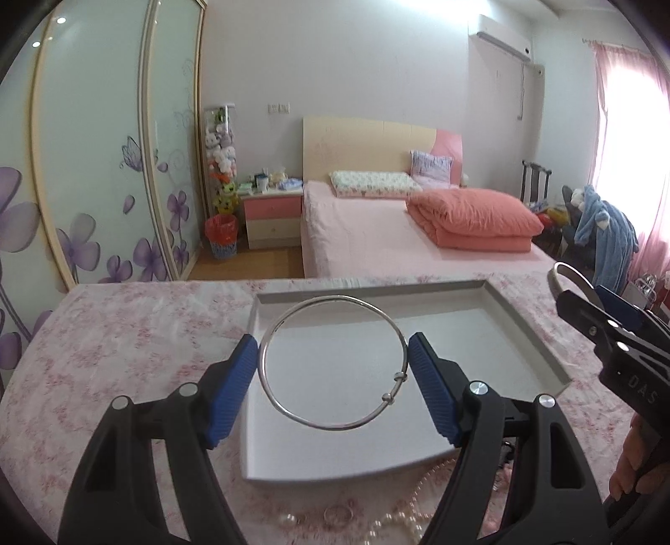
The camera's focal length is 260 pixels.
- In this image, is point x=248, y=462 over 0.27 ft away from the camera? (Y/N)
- Y
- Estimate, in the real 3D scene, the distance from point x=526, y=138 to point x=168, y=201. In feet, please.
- Approximately 11.8 ft.
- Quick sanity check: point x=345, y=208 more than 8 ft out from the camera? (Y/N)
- N
